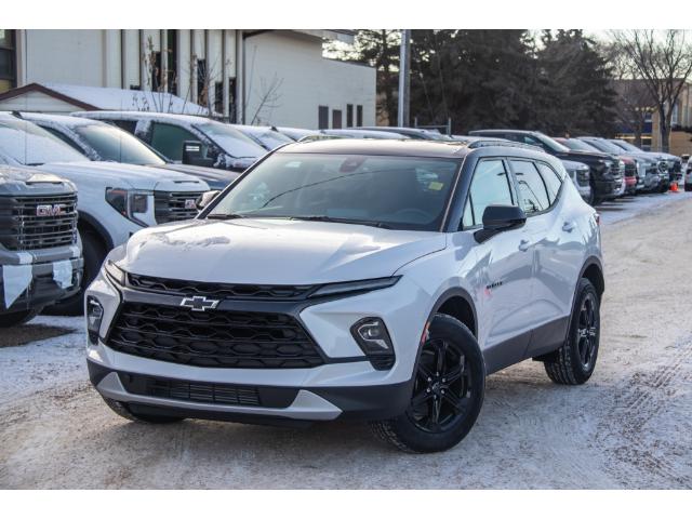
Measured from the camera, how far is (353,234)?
598 centimetres

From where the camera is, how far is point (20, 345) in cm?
877

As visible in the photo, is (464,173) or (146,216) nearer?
(464,173)

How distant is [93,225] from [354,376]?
5.52 meters

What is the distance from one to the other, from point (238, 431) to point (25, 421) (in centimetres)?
125

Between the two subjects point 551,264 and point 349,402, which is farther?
point 551,264

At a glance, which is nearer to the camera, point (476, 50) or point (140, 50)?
point (140, 50)

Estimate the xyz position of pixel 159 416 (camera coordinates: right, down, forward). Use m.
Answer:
(-1.02, 0.86, 6.15)

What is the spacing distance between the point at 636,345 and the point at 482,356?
373cm

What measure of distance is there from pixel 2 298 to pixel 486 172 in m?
3.57

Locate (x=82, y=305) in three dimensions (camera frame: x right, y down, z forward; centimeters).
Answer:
(-240, 42, 1028)

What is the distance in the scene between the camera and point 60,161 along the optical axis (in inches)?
428

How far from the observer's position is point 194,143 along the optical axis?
13.2 meters

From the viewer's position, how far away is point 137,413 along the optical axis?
237 inches

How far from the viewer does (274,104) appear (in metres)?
38.7

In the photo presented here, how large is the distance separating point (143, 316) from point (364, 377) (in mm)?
1139

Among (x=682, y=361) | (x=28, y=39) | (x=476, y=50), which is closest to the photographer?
(x=682, y=361)

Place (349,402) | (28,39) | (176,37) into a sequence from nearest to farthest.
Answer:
(349,402)
(28,39)
(176,37)

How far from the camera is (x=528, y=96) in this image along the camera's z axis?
58.5 meters

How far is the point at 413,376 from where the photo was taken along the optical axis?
17.9 ft

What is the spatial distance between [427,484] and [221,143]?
10.2 m

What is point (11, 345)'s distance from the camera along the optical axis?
28.7 ft

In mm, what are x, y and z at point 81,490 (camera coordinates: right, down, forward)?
(-1197, 1046, 5113)
